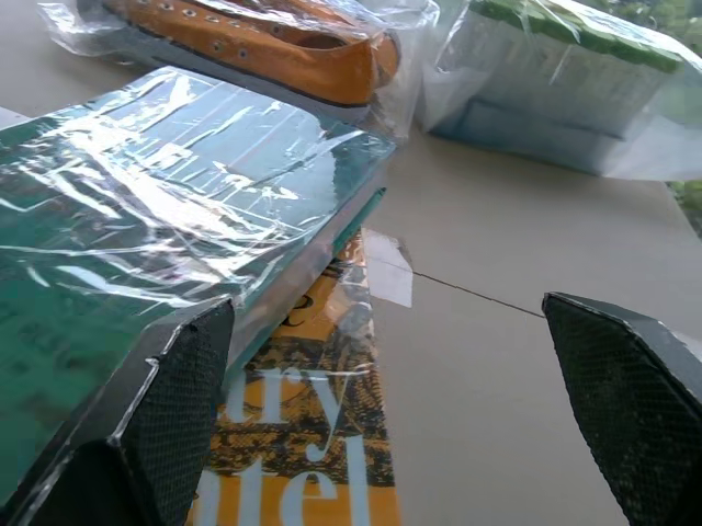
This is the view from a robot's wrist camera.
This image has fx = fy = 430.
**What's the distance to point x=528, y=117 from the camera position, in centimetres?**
32.7 centimetres.

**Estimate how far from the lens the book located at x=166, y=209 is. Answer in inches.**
6.1 inches.

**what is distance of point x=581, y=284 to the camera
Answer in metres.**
0.265 metres.

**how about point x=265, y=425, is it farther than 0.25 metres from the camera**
Nope.

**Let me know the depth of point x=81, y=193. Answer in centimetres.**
14.7 centimetres.

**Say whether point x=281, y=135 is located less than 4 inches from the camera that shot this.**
Nope.

